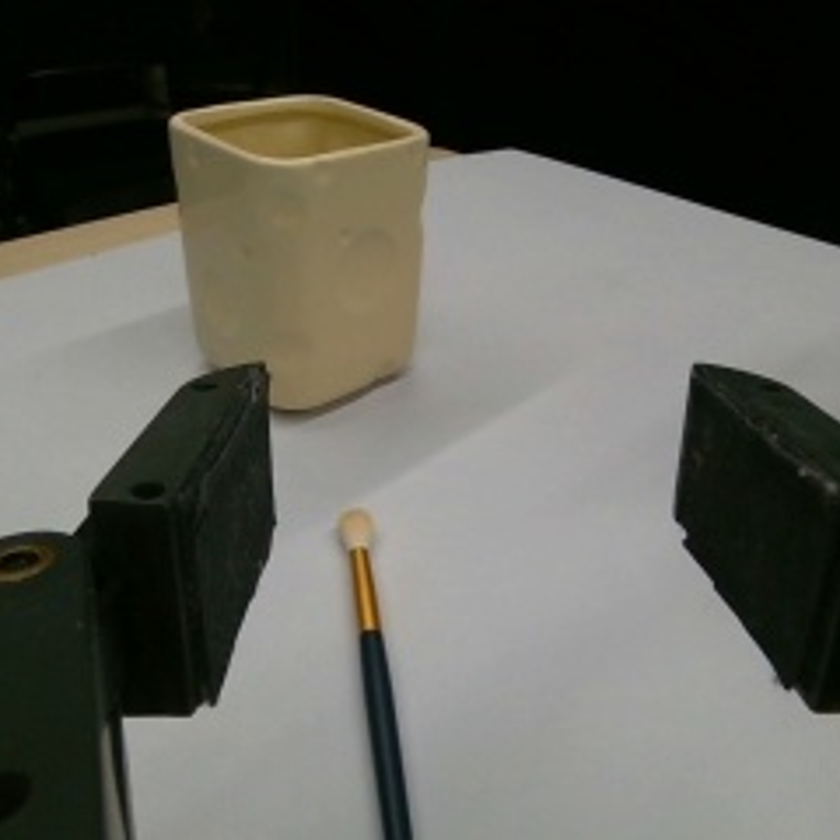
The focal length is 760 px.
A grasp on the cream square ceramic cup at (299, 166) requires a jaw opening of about 0.096 m.
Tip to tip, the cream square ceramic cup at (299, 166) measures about 0.135 m.
